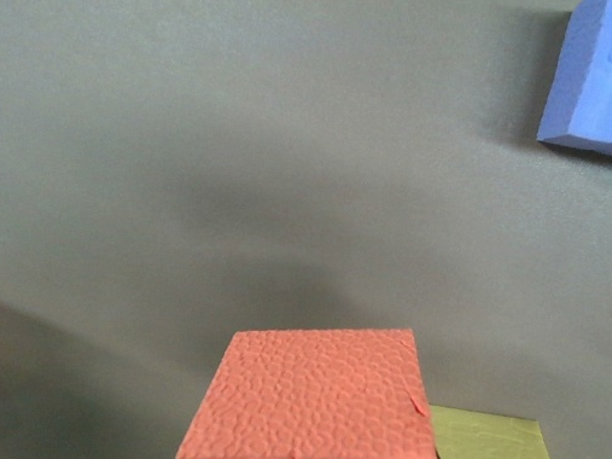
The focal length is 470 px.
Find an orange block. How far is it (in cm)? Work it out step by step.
Location: (306, 455)
Edge pixels: (184, 441), (433, 441)
Size in the image = 433 - 184 = 249 px
Actual size ≈ 5.7 cm
Distance = focal length * actual size / size in the image = 470 * 5.7 / 249 = 10.8 cm
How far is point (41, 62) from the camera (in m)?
0.26
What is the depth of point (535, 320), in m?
0.24
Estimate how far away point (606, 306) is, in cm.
23.5
